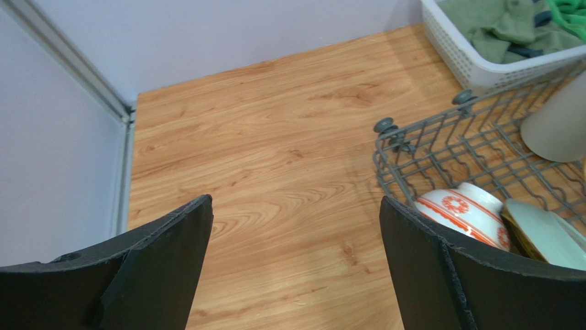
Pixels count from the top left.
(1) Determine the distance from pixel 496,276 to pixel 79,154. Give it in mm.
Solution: 592 mm
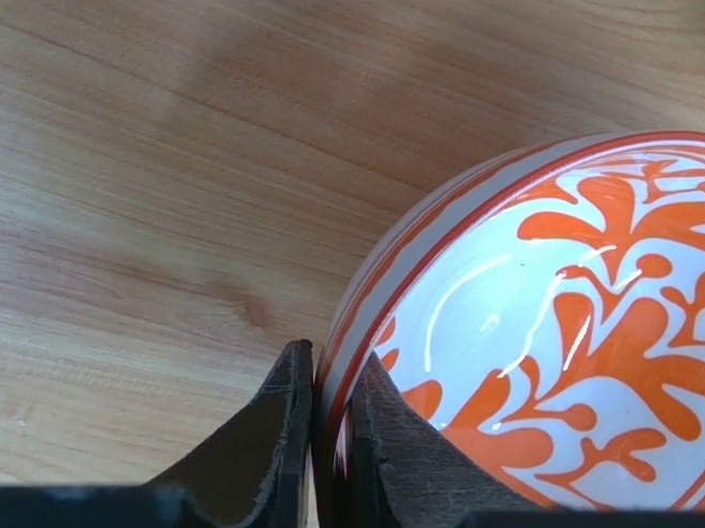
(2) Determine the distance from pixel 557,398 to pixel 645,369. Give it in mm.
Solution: 22 mm
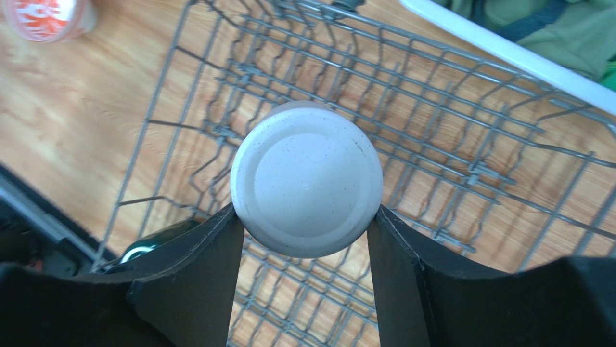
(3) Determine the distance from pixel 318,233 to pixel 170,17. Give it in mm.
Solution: 425 mm
